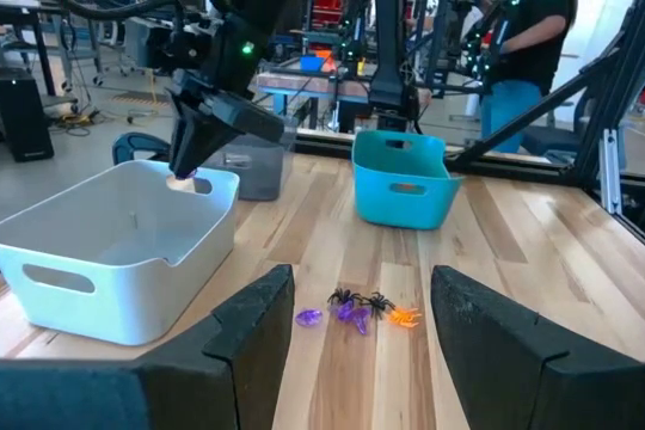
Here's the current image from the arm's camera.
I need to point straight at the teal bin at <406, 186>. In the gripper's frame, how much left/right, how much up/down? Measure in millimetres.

86 to the right, 77 down

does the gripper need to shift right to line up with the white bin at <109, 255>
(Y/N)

N

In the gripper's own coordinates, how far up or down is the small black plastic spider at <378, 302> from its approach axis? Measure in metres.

0.148 down

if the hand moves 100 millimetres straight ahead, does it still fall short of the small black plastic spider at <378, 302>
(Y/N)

Y

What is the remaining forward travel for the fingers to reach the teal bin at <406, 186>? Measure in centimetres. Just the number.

39.0

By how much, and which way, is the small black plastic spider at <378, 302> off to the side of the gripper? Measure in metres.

0.034 to the right

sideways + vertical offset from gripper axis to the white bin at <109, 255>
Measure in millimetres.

245 to the left, 119 down

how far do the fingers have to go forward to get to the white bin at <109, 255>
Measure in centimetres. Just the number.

27.0

